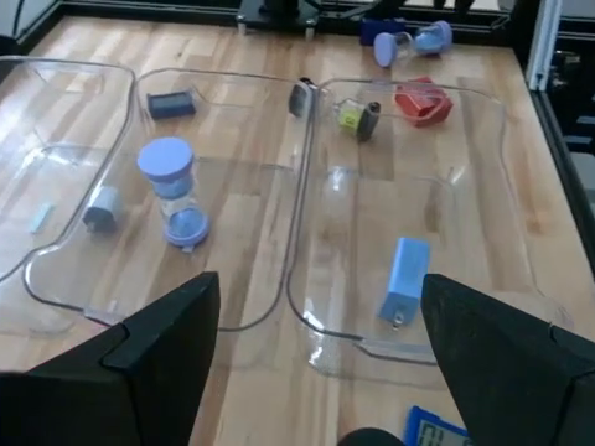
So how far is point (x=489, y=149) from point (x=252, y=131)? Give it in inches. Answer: Around 11.3 inches
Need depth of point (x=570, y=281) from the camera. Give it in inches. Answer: Around 14.9 inches
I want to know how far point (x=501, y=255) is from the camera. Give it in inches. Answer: Around 15.6 inches
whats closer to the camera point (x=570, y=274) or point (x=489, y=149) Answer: Point (x=570, y=274)
